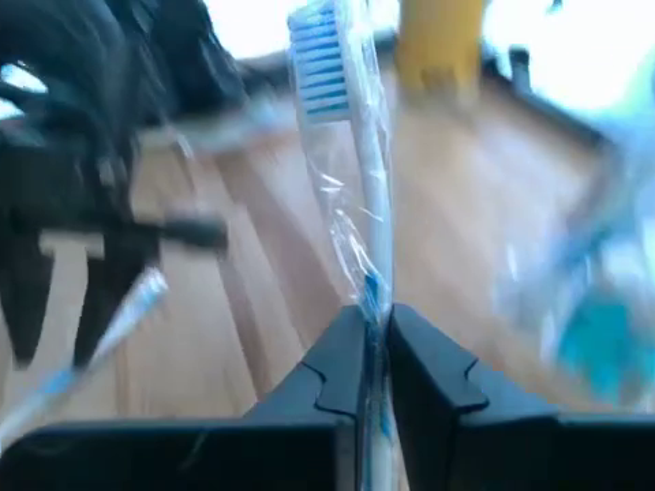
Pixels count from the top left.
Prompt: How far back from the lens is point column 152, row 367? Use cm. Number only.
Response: 34.2

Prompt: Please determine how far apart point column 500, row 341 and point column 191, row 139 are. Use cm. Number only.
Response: 42.9

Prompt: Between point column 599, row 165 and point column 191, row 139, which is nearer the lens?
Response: point column 599, row 165

